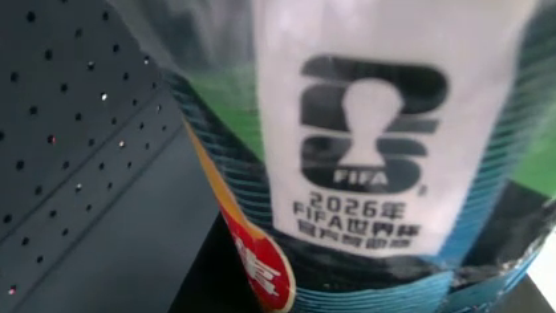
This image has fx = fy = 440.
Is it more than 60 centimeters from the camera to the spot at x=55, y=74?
No.
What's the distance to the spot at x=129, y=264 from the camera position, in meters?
0.326 meters.
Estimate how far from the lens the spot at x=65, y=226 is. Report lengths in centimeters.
32.2 centimeters.
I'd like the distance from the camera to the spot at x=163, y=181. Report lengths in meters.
0.383 meters.
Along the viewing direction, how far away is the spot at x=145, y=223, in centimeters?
35.2 centimeters.
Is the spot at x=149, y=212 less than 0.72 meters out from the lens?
Yes.
